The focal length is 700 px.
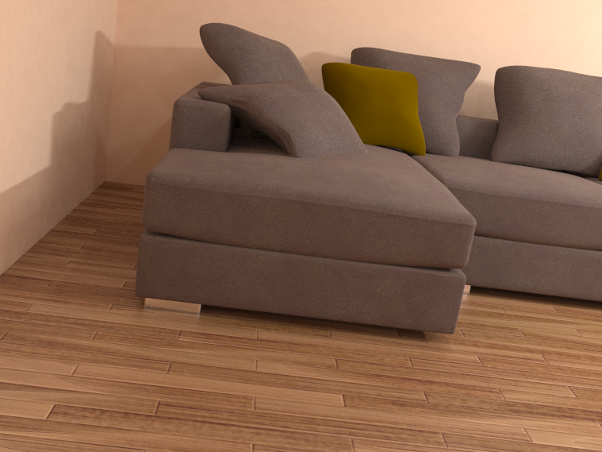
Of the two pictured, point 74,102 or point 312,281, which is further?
point 74,102

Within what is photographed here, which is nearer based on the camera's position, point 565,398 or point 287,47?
point 565,398

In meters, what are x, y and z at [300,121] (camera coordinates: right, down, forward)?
(0.00, -0.46, 3.14)

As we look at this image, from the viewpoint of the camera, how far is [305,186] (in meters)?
2.67

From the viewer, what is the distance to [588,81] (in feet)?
13.6

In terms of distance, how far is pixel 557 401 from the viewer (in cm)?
248

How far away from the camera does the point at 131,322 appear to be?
2.60m

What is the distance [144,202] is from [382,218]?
895 millimetres

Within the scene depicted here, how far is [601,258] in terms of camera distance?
343 centimetres

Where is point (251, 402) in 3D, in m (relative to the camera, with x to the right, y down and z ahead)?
(-0.15, 0.54, 2.16)

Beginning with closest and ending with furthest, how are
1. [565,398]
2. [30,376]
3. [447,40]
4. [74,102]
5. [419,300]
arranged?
1. [30,376]
2. [565,398]
3. [419,300]
4. [74,102]
5. [447,40]

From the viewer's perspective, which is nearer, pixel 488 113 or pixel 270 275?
pixel 270 275

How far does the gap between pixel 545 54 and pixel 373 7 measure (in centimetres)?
116

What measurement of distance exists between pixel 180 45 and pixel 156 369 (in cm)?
275

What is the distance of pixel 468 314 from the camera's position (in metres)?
3.19

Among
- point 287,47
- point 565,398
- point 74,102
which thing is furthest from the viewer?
point 287,47

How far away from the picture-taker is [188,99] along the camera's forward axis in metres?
3.19

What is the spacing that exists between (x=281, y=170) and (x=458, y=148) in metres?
1.61

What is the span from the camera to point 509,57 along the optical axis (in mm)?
4588

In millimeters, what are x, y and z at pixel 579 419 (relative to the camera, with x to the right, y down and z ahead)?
(922, 642, 2377)

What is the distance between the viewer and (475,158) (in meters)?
4.15

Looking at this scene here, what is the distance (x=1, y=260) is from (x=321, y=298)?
1318 millimetres

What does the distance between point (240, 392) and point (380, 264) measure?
80 cm
